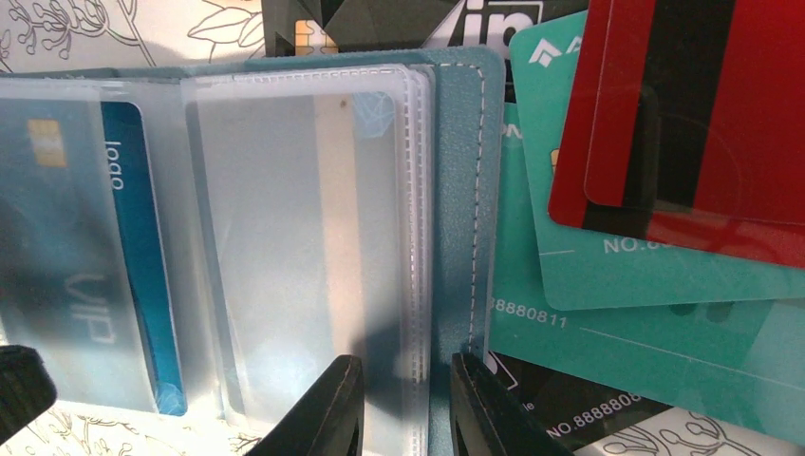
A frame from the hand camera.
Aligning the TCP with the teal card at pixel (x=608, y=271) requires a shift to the right.
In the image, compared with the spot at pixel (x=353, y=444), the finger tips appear higher.
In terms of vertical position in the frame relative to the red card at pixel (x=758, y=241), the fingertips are further down.
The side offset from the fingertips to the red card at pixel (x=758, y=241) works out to 5.8 cm right.
